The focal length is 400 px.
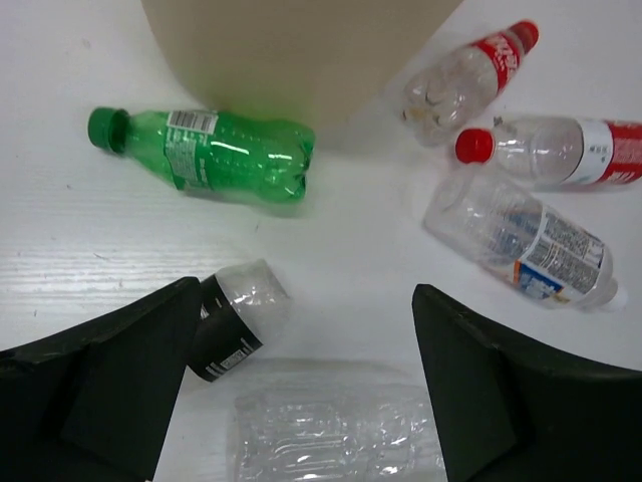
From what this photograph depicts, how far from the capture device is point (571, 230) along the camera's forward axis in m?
0.33

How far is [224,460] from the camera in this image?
0.29 m

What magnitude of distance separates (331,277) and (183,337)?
0.20 meters

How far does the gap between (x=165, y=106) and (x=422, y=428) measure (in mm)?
338

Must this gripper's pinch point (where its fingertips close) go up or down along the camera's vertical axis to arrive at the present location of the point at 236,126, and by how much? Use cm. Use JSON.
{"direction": "up", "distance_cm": 9.7}

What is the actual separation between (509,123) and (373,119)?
0.428ft

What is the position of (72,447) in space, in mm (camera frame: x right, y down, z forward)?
(-47, 39, 74)

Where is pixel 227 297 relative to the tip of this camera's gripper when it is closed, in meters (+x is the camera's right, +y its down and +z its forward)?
(-0.054, 0.017, 0.103)

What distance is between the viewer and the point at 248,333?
24.9 centimetres

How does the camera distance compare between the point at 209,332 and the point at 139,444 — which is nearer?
the point at 139,444

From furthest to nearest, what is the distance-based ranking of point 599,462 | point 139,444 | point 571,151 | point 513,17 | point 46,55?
point 513,17 > point 571,151 > point 46,55 > point 139,444 > point 599,462

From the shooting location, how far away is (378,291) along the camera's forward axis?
0.34 meters

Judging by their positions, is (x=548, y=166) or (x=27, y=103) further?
(x=548, y=166)

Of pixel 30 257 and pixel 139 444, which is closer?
pixel 139 444

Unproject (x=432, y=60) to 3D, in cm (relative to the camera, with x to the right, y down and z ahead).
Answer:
(11.1, -18.3, 39.0)

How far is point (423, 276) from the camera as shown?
352mm

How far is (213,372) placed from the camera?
0.804 feet

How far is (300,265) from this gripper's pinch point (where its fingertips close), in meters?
0.17

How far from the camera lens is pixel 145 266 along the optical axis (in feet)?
0.95

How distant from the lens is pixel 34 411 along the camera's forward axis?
6.4 cm

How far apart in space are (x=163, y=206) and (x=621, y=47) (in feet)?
1.81

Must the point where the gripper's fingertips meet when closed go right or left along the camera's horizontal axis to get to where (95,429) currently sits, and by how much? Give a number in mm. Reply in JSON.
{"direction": "left", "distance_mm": 41}

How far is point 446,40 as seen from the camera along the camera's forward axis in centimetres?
39.9

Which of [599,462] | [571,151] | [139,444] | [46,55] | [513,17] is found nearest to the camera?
[599,462]

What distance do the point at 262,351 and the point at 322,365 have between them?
50 millimetres

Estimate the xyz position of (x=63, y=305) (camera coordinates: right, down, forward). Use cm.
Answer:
(-18.0, 4.3, 27.3)

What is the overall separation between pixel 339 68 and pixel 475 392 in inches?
8.60
